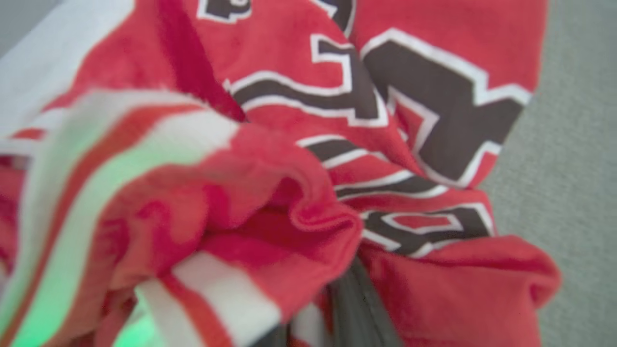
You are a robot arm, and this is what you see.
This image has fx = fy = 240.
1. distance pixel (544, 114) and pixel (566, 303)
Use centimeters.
roughly 9.5 cm
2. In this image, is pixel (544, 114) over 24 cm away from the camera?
no
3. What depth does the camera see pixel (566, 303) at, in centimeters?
roughly 9.7 cm
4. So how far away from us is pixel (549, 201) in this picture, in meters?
roughly 0.110 m
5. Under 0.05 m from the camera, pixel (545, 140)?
no
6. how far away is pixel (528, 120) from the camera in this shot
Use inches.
roughly 4.9 in
